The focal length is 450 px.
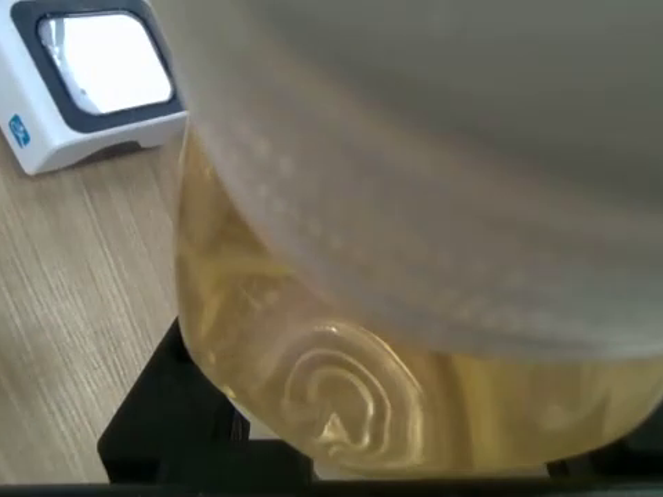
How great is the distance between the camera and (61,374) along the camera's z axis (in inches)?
11.85

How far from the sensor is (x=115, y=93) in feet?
0.993

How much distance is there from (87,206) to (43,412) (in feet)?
0.465

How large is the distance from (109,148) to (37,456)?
218 mm

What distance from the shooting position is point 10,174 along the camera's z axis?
0.301m

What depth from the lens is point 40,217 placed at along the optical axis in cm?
31.0

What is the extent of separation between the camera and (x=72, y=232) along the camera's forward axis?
1.056ft

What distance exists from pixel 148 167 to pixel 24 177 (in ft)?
0.294

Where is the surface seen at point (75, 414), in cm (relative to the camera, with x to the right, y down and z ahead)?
(-16.9, 11.0, 30.2)

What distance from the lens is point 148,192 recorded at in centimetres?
37.0

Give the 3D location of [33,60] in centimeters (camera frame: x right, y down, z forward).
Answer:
(-17.7, -11.3, 27.2)

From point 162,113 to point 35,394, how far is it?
0.204 meters

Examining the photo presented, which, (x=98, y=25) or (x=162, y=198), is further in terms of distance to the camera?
(x=162, y=198)

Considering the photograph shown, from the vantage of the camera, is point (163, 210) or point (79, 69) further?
point (163, 210)

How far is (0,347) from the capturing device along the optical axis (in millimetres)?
280

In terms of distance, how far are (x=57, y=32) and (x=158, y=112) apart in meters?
0.073

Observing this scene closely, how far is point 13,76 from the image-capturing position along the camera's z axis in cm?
27.0

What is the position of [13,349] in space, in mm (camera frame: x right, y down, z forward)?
(-198, 63, 284)

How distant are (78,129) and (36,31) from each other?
6.1 cm

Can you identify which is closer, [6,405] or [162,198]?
[6,405]

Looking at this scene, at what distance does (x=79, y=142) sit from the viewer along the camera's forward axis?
29.6 centimetres
